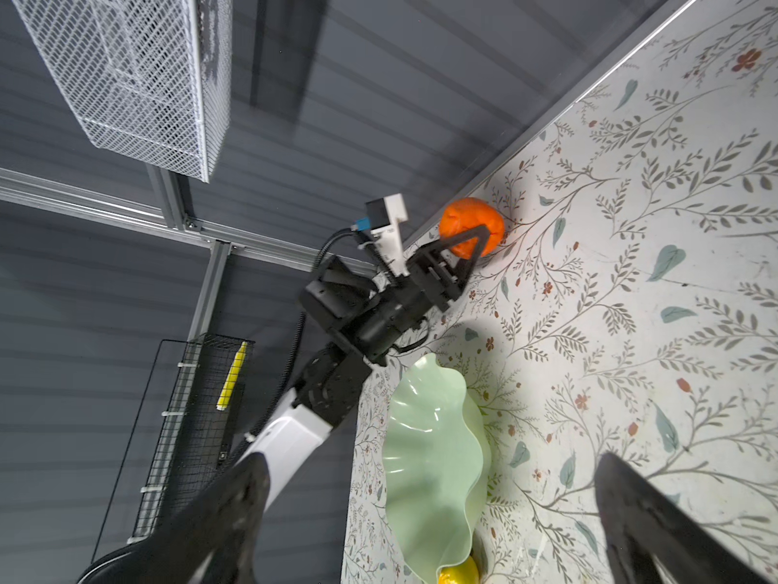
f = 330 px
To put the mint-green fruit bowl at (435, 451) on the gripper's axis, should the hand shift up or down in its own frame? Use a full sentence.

In the tool frame, pointing straight at the mint-green fruit bowl at (435, 451) requires the gripper to move down.

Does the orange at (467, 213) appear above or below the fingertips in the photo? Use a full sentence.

In the photo, the orange at (467, 213) is above the fingertips.

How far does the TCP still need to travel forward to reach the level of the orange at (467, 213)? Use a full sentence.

Only counting the approach direction, the orange at (467, 213) is forward of the fingertip plane by 32.1 centimetres.

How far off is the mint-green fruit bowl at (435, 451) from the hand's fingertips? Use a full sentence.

The distance from the fingertips to the mint-green fruit bowl is 41.6 centimetres.

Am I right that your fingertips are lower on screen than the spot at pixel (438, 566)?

No.

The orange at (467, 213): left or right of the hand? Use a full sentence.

Compared with the jaws, the orange at (467, 213) is off to the right.

